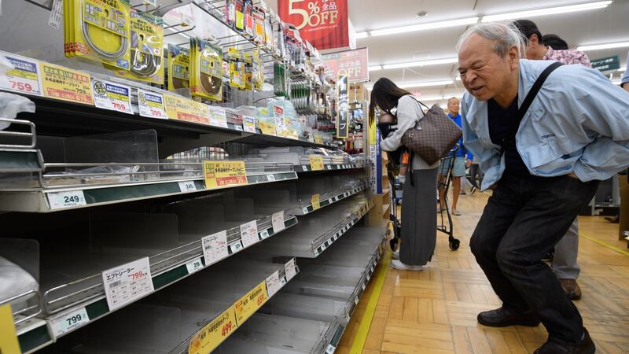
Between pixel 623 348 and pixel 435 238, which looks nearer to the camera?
pixel 623 348

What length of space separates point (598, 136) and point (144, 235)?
70.1 inches

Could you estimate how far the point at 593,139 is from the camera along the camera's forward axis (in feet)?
4.54

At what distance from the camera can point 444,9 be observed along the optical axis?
21.7 feet

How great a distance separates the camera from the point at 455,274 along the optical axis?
9.29ft

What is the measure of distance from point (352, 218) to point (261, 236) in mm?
1379

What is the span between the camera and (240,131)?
1.21m

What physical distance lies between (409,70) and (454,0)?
453cm

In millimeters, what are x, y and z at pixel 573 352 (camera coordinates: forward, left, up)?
(1421, -1110, -750)

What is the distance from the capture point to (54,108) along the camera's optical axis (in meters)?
0.74

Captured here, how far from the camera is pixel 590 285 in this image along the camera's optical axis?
2.50 m

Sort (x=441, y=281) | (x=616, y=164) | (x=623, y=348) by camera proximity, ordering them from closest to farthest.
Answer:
1. (x=616, y=164)
2. (x=623, y=348)
3. (x=441, y=281)

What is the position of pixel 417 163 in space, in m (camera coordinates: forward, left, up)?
(2.65, -0.83, 0.11)

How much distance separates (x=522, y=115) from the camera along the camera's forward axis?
4.80ft

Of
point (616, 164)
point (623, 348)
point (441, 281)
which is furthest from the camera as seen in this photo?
point (441, 281)

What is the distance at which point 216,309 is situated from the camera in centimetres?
112

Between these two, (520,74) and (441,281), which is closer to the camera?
(520,74)

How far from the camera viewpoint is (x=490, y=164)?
1.82 meters

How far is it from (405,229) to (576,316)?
1381 mm

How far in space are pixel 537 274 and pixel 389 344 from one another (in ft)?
2.65

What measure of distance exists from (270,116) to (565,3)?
7613mm

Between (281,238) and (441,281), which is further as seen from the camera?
(441,281)

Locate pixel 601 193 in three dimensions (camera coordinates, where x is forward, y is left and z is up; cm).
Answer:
(540, -467, -26)
